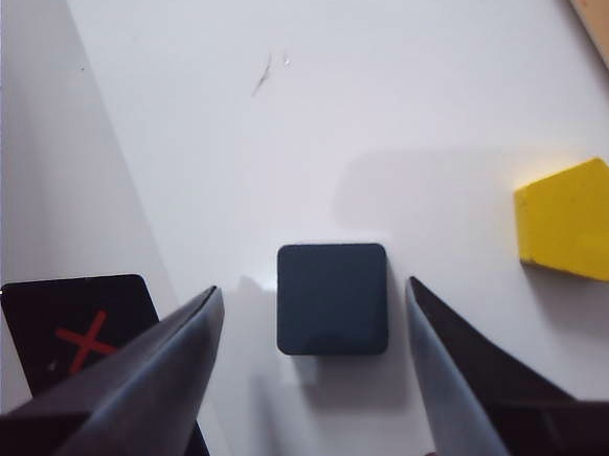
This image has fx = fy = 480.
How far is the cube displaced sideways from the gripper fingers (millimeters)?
The TCP must translate sideways to align with the cube, by 6 millimetres to the right.
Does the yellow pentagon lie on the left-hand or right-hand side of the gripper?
Relative to my fingers, the yellow pentagon is on my right.
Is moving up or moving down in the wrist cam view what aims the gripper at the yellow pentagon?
In the wrist camera image, pointing straight at the yellow pentagon requires the gripper to move up.
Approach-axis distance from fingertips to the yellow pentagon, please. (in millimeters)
Ignoring sideways offset, the yellow pentagon is ahead of the fingertips along the approach axis by 6 millimetres.
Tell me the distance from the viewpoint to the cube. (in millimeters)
The z-distance from the camera to the cube is 138 millimetres.
